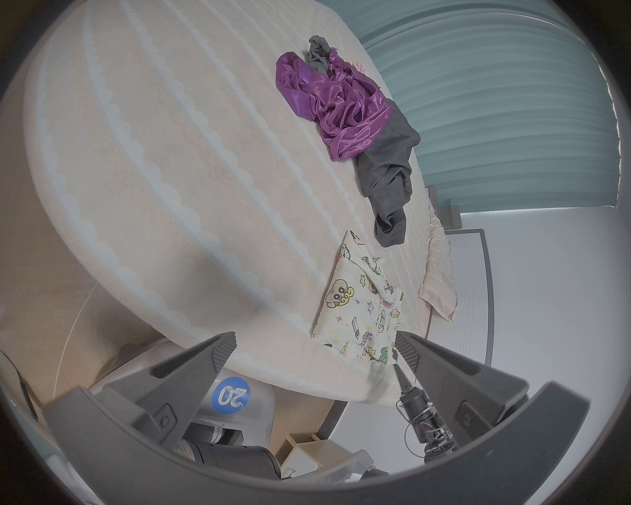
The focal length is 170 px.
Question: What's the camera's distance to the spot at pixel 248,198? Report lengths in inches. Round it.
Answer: 7 in

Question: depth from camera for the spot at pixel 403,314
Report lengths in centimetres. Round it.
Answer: 57 cm

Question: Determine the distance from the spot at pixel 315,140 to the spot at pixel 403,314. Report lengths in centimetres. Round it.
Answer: 62 cm

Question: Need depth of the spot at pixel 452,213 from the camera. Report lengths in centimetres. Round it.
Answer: 140 cm

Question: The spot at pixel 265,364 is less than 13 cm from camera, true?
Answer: No

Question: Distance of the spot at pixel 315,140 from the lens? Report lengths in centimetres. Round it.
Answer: 27 cm

